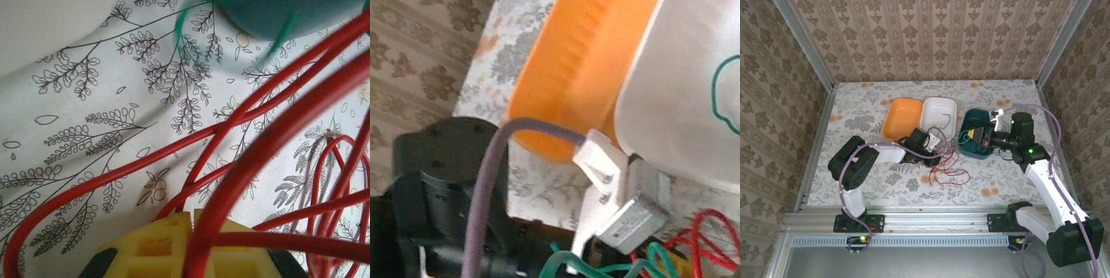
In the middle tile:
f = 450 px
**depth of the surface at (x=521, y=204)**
0.529 m.

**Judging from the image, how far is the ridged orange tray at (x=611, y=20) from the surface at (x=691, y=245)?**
0.287 m.

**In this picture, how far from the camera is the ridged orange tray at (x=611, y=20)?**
0.519 m.

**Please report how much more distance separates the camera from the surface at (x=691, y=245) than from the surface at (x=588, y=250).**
0.046 m.

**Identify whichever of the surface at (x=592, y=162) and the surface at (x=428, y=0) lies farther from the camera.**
The surface at (x=428, y=0).

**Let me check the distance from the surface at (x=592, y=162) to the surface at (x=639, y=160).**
0.030 m.

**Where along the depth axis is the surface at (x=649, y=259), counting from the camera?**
0.291 m.

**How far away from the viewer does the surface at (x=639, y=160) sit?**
0.266 m.

